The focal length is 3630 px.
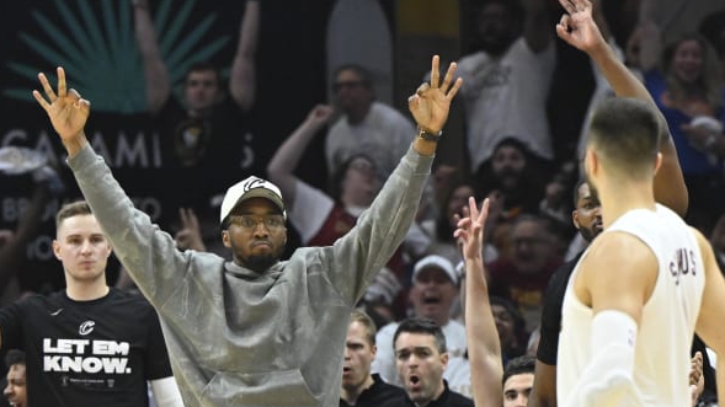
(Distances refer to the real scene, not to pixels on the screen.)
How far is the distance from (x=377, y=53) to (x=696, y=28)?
228cm

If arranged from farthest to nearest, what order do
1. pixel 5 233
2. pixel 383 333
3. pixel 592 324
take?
pixel 5 233
pixel 383 333
pixel 592 324

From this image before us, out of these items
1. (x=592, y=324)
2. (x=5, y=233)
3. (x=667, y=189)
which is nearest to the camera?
(x=592, y=324)

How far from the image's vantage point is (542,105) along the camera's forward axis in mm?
24093

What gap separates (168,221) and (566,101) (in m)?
2.80

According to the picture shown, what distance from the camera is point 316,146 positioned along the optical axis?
2441 centimetres

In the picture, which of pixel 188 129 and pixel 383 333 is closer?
pixel 383 333

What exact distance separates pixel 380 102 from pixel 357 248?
12558 millimetres

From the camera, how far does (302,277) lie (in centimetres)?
1225

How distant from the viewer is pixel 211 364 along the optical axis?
1210 centimetres

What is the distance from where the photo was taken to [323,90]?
24628mm

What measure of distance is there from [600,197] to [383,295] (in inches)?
483

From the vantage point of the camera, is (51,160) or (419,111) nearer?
(419,111)

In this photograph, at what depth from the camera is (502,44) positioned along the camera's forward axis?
79.5 ft

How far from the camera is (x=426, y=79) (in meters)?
24.9

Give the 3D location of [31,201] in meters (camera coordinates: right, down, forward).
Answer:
(-2.15, -0.02, 23.50)

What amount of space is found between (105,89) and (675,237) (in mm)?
15104

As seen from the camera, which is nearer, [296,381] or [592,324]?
[592,324]

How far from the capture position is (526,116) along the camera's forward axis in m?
24.0

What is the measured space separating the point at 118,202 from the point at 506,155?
11.4 metres

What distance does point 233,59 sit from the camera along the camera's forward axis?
24389mm

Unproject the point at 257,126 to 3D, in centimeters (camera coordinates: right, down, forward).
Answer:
(-70, -52, 2433)

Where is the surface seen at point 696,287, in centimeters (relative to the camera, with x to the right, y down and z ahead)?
(88, 22, 955)
